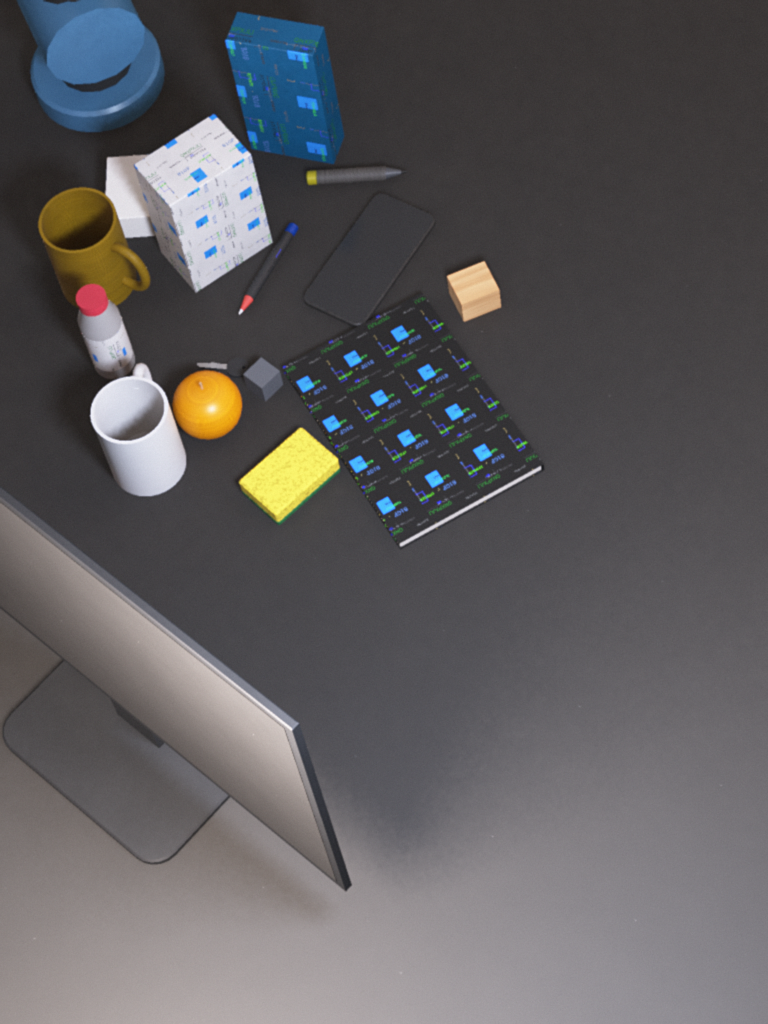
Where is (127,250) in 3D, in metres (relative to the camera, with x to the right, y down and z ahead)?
(-0.259, -0.264, 2.467)

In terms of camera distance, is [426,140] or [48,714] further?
[426,140]

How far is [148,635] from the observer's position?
1.910 meters

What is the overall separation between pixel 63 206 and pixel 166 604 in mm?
439

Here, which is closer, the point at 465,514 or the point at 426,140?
the point at 465,514

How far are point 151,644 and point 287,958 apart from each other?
411mm

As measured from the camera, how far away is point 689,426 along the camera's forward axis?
7.914 ft

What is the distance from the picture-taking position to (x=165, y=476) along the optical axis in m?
2.416

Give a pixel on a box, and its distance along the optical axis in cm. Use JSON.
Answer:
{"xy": [204, 202], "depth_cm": 244.1}

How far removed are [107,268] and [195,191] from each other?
0.454ft

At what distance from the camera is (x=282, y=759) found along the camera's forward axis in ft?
6.231

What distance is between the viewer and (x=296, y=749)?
1.841m

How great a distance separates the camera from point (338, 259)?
253.8 cm

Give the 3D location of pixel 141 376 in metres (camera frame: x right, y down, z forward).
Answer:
(-0.238, -0.133, 2.398)

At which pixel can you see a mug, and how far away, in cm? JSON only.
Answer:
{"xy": [136, 420], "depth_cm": 244.6}

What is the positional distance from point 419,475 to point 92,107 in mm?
578

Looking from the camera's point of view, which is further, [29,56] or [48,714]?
[29,56]

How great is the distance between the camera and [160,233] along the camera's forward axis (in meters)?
2.522

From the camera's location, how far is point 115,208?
97.42 inches
